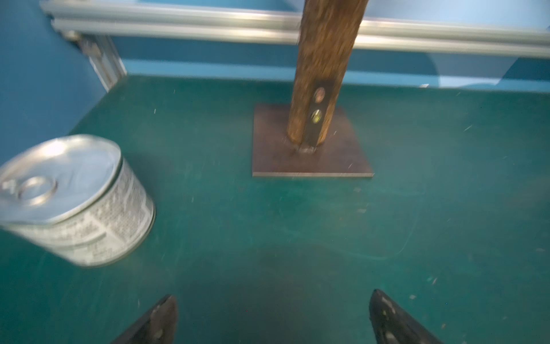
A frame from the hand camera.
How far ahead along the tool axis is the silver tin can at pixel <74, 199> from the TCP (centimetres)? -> 4.5
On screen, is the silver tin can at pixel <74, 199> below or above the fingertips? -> above
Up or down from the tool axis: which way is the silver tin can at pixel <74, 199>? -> up
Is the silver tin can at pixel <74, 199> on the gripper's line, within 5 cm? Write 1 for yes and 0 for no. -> 0
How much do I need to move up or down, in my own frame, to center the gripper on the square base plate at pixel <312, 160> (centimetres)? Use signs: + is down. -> -1.1
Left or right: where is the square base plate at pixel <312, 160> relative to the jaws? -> right
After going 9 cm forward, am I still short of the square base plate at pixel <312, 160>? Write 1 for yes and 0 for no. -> 1
